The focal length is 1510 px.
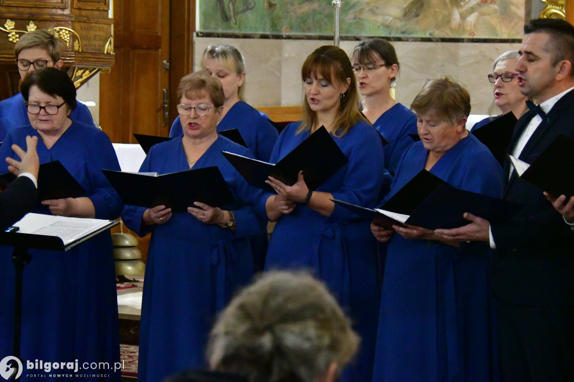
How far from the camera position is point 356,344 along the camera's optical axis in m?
2.67

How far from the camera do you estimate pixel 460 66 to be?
18.2 meters

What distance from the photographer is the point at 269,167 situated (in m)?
6.00

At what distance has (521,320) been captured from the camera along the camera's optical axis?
5.58 meters

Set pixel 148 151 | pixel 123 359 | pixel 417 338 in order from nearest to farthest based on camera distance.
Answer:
pixel 417 338, pixel 148 151, pixel 123 359

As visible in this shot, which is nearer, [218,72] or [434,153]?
[434,153]

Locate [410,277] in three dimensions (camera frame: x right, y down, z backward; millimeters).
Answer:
(505, 354, -6173)

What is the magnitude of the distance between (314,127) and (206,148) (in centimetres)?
50

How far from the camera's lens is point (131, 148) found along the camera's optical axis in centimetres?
1117

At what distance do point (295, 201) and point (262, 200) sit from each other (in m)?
0.45

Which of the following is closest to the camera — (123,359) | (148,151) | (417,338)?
(417,338)

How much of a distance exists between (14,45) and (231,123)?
11.6 feet

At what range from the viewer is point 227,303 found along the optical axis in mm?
6729

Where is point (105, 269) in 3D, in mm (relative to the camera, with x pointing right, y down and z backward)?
(-847, 367, -7016)

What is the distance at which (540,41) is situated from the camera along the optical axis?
18.6 ft

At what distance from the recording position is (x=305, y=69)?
6753 millimetres

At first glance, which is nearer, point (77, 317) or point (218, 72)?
point (77, 317)

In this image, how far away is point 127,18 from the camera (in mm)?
16711

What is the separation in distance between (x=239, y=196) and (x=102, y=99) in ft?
32.6

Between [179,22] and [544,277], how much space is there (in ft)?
39.6

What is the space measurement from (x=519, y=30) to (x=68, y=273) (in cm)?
1208

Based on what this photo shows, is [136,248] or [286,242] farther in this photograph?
[136,248]

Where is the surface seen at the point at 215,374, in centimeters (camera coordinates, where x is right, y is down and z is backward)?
(-12, 30, -247)
